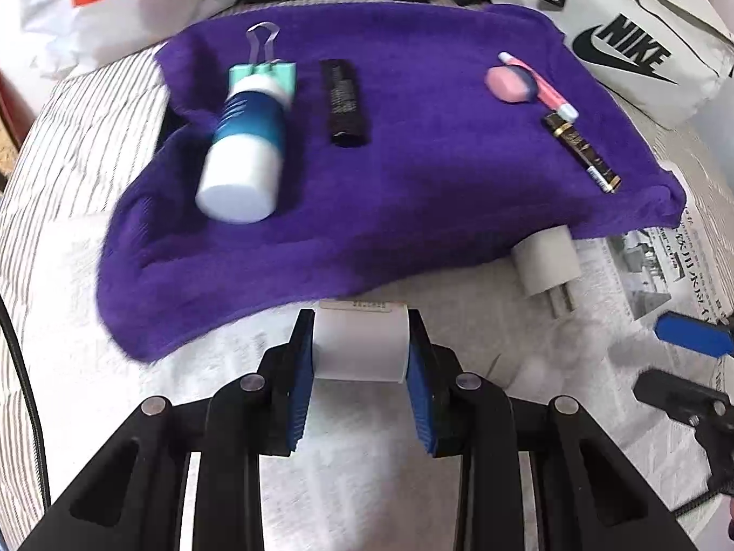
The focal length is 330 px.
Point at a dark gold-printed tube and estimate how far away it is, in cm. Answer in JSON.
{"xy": [582, 155], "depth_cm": 19.4}
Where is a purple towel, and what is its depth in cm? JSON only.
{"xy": [418, 184], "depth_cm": 17.6}
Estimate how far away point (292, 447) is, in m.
0.068
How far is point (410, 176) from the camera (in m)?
0.178
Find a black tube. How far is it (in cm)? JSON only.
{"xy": [345, 103], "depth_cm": 18.6}
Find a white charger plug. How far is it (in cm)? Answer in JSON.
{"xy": [544, 263], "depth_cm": 14.1}
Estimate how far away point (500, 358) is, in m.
0.141
